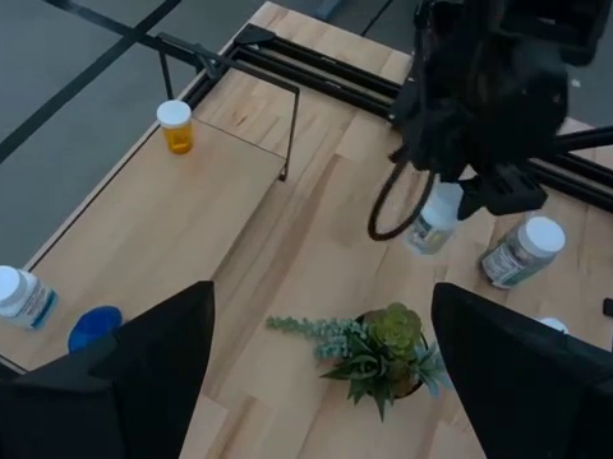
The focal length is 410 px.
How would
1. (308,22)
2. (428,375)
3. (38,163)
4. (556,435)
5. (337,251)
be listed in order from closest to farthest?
1. (556,435)
2. (428,375)
3. (337,251)
4. (308,22)
5. (38,163)

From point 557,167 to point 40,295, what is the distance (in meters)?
0.797

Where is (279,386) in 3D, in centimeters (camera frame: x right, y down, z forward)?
(-3.4, 19.3, 50.4)

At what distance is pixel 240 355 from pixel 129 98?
158.8 cm

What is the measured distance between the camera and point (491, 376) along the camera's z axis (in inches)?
3.26

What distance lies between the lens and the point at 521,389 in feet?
0.243

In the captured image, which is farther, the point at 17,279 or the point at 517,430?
the point at 17,279

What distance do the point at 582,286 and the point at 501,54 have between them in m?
0.454

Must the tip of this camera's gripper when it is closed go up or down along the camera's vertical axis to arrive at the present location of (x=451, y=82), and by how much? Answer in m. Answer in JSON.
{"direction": "up", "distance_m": 0.156}

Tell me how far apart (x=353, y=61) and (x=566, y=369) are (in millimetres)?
818

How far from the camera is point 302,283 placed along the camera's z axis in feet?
1.881

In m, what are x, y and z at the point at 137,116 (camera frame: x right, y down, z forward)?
(-0.712, -0.474, 1.709)

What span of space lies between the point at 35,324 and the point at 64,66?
69.73 inches

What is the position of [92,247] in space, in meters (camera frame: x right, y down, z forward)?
(-0.271, 0.023, 0.511)

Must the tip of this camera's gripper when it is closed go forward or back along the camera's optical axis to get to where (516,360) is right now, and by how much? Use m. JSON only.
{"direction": "back", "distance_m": 0.035}

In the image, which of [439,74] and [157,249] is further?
[157,249]

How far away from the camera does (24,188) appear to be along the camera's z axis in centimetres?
147.9

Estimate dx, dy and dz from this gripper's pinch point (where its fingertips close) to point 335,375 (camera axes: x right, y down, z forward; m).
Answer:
(0.024, 0.137, 0.333)

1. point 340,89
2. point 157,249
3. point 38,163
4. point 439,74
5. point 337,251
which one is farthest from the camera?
point 38,163

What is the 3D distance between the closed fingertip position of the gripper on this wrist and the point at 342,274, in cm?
48.2

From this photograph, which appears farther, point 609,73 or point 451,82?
point 609,73

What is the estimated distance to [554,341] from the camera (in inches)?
2.91

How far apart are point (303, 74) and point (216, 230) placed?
1.233 ft

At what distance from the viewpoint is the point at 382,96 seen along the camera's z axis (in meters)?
0.762

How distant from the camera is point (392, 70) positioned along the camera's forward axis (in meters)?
0.805

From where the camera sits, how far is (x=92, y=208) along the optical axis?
0.536m

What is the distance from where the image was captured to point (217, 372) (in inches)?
19.77
